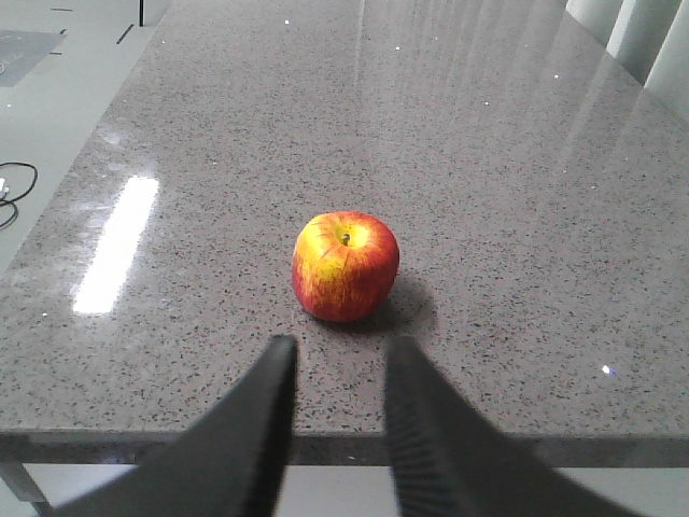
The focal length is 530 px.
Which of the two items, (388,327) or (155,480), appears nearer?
(155,480)

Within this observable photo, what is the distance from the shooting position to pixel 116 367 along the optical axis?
12.94 inches

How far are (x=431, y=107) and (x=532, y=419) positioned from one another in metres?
0.404

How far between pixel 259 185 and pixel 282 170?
0.032 meters

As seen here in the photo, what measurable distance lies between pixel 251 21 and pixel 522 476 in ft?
2.714

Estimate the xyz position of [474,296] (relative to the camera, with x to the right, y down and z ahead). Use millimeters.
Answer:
(97, 41, 397)

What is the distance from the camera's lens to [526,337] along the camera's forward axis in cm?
37.1

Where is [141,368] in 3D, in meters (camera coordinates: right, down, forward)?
(-0.125, 0.078, 0.329)

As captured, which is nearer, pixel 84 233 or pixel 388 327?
pixel 388 327

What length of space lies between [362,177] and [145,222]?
0.199 metres

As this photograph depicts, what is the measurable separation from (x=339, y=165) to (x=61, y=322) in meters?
0.278

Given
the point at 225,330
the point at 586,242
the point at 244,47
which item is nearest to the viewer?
the point at 225,330

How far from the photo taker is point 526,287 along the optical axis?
409 mm

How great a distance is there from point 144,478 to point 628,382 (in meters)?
0.356

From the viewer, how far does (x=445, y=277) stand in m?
0.411

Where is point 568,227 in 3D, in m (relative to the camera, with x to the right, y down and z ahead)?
(0.198, -0.012, 0.470)

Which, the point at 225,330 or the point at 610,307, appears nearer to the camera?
the point at 225,330

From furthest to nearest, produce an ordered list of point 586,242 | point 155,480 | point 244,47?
1. point 244,47
2. point 586,242
3. point 155,480

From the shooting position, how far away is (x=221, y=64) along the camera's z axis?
26.58 inches

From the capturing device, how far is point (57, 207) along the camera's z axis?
1.449ft

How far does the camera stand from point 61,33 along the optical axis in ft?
9.312

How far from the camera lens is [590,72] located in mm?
736

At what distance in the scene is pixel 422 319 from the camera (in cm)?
37.7
